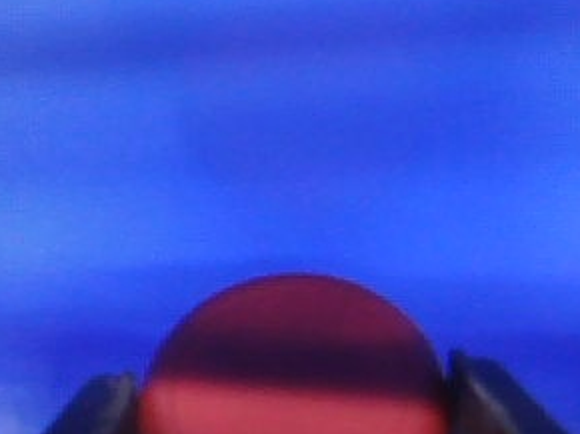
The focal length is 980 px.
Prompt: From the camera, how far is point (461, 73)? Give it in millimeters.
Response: It's roughly 123 millimeters from the lens.

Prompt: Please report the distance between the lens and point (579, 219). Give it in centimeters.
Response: Close to 15.2 centimeters.

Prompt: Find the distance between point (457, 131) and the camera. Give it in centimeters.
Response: I'd estimate 13.5 centimeters.

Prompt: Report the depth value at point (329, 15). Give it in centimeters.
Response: It's 11.6 centimeters away.

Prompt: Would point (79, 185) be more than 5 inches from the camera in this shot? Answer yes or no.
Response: yes

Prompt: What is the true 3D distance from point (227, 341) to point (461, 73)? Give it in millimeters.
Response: Approximately 44 millimeters.

